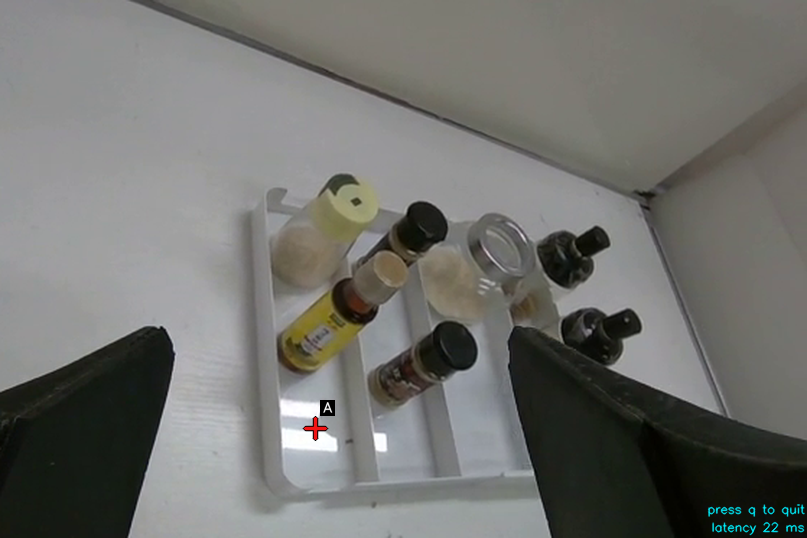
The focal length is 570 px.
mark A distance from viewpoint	45.3 cm
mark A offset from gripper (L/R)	left by 3.0 cm
